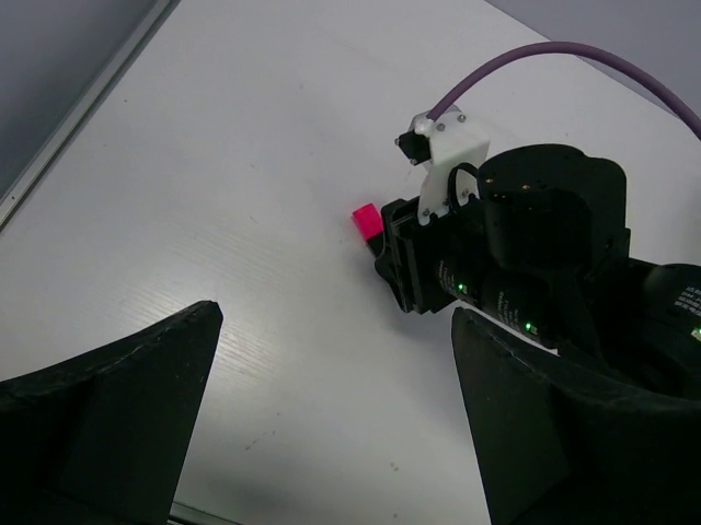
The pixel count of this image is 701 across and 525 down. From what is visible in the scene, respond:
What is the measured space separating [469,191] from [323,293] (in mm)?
170

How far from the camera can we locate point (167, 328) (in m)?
0.114

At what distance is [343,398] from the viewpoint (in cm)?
39.4

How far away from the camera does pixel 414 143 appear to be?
0.298 metres

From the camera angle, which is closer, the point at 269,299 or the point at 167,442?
the point at 167,442

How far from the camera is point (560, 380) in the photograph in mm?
82

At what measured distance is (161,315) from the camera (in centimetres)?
36.9

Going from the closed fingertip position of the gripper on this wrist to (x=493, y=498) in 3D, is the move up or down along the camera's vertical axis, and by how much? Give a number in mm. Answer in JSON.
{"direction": "down", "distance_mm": 41}

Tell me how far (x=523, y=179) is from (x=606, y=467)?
0.596 feet

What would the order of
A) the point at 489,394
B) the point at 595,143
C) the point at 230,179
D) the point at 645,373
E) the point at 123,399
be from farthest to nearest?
the point at 595,143, the point at 230,179, the point at 645,373, the point at 489,394, the point at 123,399

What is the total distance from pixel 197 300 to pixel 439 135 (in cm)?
24.6

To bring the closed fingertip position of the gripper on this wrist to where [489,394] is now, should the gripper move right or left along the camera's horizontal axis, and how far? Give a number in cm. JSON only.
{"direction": "right", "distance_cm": 4.2}

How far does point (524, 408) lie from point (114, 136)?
1.410 ft

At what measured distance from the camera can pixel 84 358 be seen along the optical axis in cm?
9.3

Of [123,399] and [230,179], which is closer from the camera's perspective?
[123,399]

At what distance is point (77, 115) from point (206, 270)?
0.192 m

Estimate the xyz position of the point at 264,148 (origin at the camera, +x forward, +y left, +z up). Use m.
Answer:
(0.438, 0.088, 0.121)

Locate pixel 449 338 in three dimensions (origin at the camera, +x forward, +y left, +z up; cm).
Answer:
(44.0, -10.1, -7.4)

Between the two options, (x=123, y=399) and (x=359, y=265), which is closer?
(x=123, y=399)

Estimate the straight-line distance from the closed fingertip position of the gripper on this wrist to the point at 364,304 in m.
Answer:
0.275

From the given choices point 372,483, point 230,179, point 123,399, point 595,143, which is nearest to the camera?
point 123,399

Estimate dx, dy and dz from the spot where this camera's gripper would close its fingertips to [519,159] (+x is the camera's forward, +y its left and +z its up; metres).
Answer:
(0.083, -0.098, 0.075)

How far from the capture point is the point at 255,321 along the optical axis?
1.279 ft

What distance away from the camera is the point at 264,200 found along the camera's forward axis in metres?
0.423

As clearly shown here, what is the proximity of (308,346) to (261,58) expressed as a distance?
0.314 metres

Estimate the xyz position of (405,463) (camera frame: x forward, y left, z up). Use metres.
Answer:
(0.394, -0.051, -0.181)

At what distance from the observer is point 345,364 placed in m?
0.403
